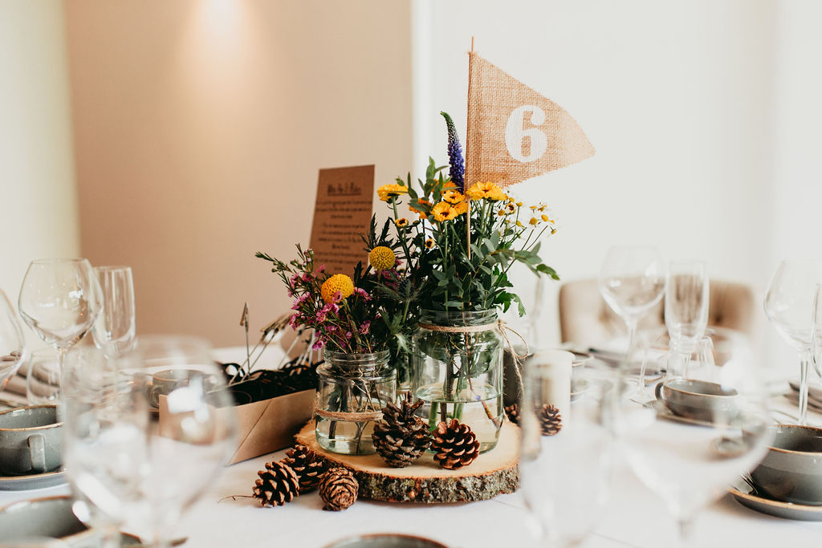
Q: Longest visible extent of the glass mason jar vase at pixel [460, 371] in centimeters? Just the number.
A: 14.2
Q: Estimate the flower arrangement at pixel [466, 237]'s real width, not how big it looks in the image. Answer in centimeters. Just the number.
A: 18.0
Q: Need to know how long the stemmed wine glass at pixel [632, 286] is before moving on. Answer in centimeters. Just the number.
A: 20.1
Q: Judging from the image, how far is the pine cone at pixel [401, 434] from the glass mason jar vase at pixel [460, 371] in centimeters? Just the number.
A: 8.9
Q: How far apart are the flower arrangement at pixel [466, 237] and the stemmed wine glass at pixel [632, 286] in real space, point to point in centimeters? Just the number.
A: 40.5
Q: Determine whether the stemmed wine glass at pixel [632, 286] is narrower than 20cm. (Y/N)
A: Y.
